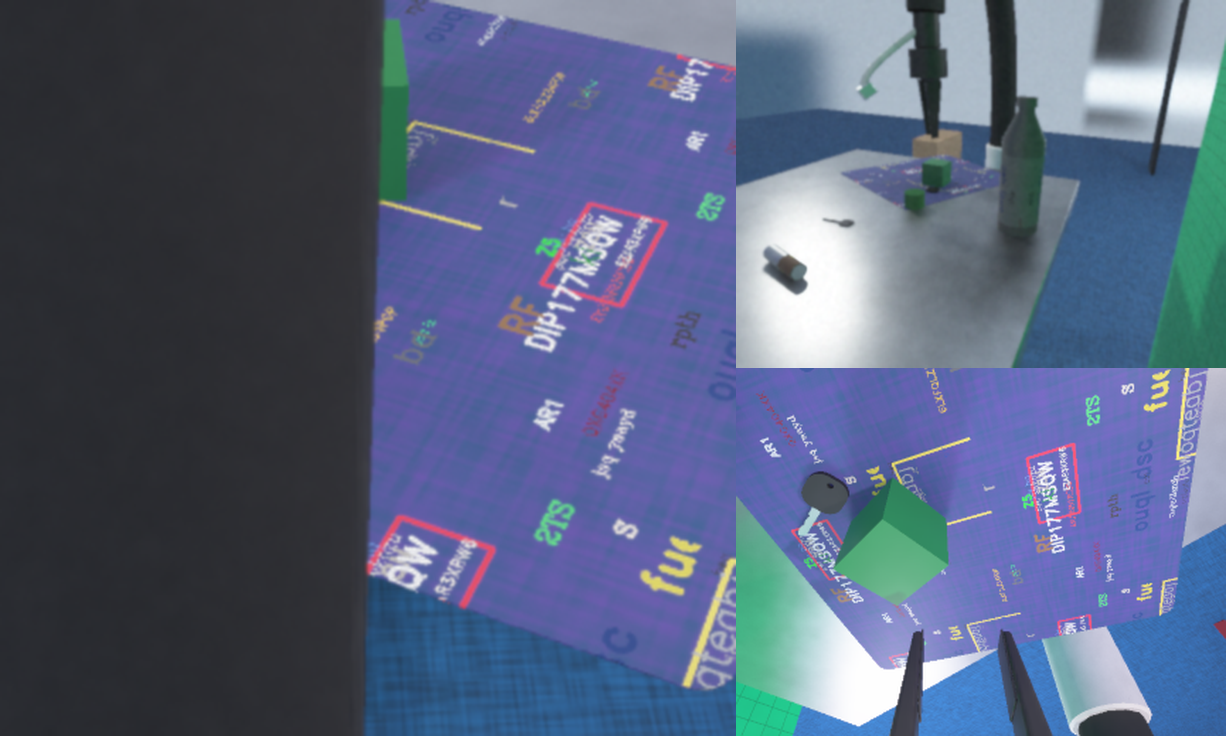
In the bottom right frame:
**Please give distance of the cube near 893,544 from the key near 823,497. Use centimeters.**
6.5 centimetres.

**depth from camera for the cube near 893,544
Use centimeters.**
16.3 centimetres.

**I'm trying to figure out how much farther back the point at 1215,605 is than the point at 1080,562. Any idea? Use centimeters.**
116.2 centimetres.

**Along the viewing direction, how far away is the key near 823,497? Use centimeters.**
18.5 centimetres.

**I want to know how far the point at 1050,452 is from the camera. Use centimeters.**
19.0 centimetres.

